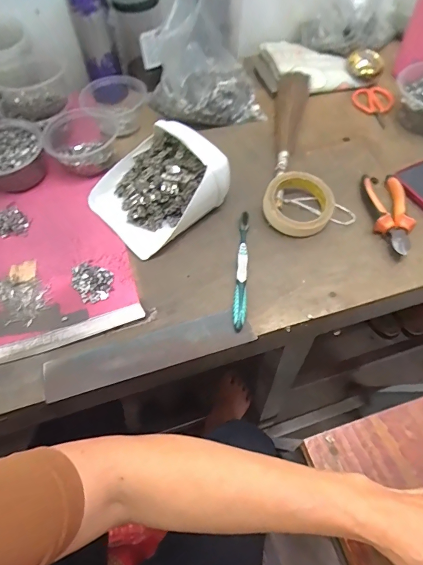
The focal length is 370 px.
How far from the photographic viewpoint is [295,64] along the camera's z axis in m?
0.726

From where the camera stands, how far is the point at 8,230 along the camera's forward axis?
53.5 cm

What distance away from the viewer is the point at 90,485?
10.63 inches

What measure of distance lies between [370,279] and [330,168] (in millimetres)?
210

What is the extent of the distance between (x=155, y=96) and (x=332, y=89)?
0.328 meters

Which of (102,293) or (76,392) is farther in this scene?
(102,293)

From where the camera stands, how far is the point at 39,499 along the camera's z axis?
0.772 feet

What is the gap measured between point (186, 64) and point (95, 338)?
0.468 m

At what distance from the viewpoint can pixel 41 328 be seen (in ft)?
1.486

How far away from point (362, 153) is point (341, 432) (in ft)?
1.426

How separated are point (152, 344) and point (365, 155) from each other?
0.453 meters

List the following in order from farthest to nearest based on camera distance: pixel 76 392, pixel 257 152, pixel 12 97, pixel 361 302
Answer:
pixel 257 152 > pixel 12 97 > pixel 361 302 > pixel 76 392

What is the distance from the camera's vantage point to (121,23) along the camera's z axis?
24.75 inches

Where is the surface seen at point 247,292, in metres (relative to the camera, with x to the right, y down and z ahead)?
(0.045, 0.012, 0.475)

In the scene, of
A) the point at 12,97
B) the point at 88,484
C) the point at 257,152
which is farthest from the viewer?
the point at 257,152

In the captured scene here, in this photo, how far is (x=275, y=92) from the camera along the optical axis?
0.696 meters

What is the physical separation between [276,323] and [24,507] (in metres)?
0.314

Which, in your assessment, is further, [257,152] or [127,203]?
[257,152]

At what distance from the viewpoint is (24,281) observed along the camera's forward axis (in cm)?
49.1

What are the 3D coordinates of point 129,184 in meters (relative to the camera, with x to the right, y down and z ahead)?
(-0.122, -0.146, 0.554)

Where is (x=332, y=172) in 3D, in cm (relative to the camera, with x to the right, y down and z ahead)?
(19.2, -17.4, 59.1)

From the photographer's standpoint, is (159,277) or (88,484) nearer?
(88,484)

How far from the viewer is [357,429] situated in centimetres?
42.6
